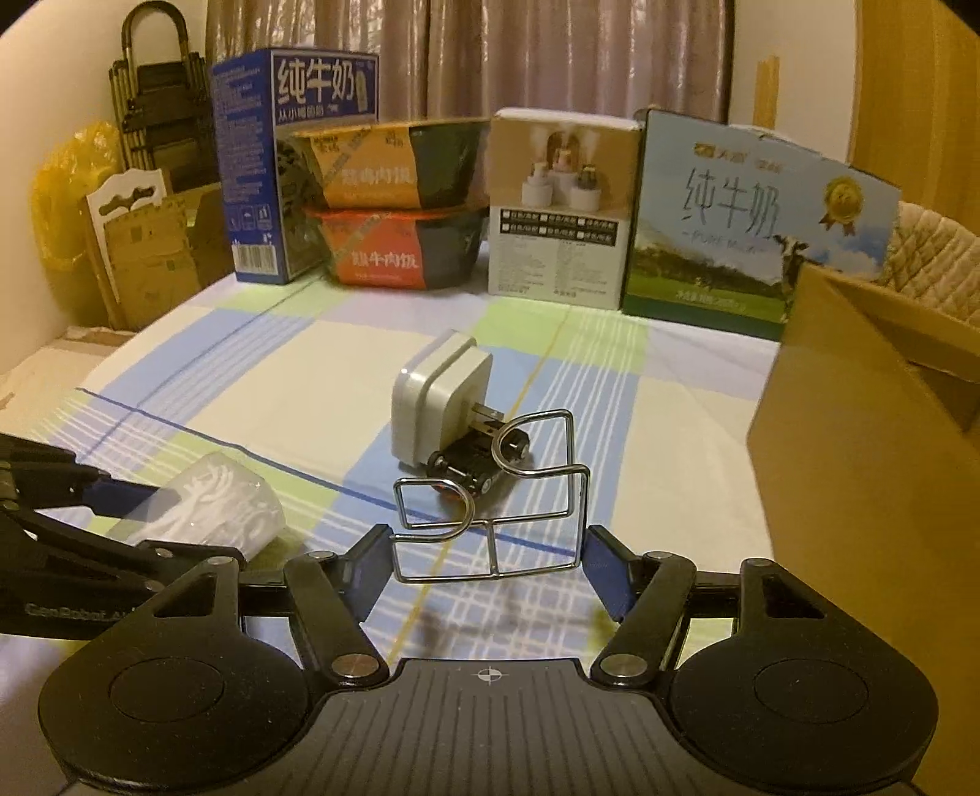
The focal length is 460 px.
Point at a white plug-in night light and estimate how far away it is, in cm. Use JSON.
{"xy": [438, 408], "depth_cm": 22.0}
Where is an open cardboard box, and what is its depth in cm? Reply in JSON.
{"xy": [871, 392], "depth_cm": 13.1}
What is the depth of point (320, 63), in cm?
38.2
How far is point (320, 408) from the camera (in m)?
0.301
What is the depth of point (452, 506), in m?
0.237
